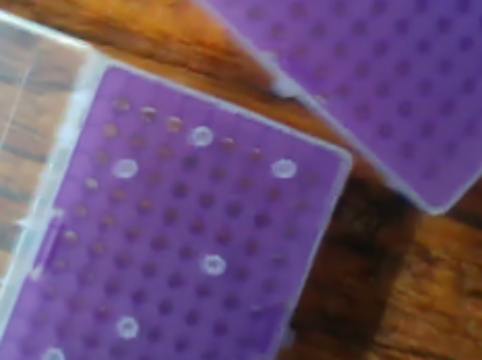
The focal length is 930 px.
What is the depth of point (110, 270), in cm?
28.6
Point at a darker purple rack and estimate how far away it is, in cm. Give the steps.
Position in the image: (199, 189)
Endpoints: (47, 242), (282, 333)
Size in the image = sqrt((282 - 47)**2 + (333 - 242)**2) = 252 px
Physical size ~ 7.7 cm
Distance from the camera = focal length * physical size / size in the image = 930 * 7.7 / 252 = 28.4 cm
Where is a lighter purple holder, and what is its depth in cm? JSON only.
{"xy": [420, 17], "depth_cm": 28.2}
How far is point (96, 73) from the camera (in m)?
0.285
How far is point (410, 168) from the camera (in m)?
0.282
